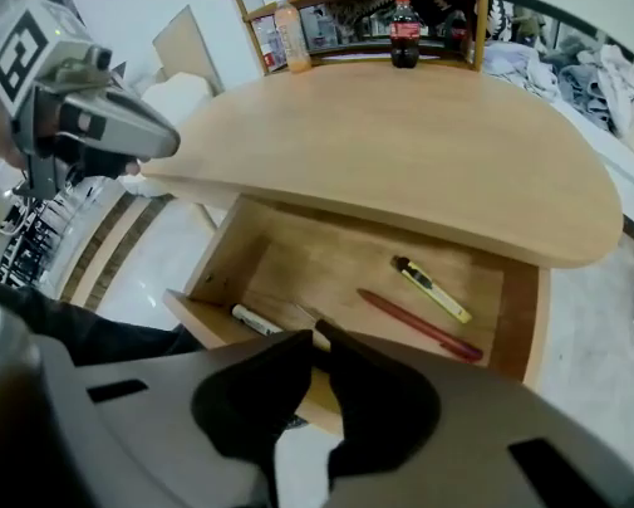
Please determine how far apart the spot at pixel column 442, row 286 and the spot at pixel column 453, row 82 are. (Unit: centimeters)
35.6 cm
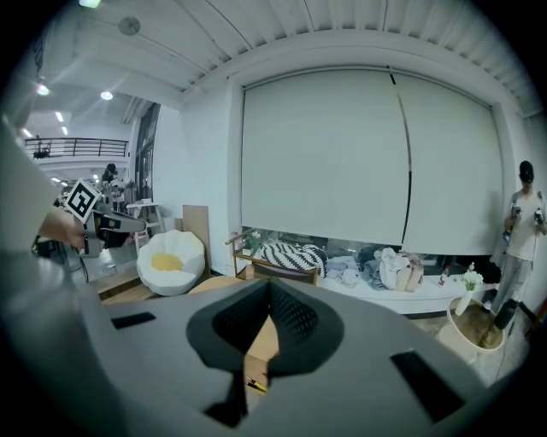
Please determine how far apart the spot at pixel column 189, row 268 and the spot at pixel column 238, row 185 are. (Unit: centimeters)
115.0 cm
